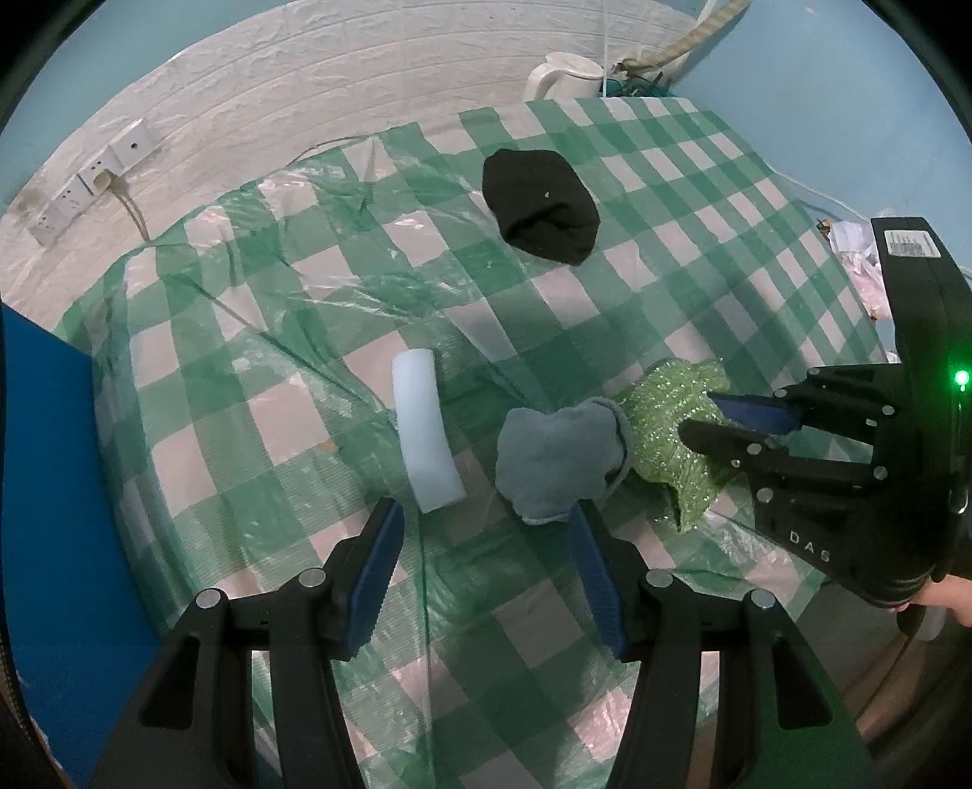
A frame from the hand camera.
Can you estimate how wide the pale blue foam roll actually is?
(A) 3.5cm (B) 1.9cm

B

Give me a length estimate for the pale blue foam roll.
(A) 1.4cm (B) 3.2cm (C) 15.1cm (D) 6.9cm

D

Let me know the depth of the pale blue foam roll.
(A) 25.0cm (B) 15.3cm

B

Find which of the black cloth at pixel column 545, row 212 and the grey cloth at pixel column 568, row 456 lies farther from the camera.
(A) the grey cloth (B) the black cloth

B

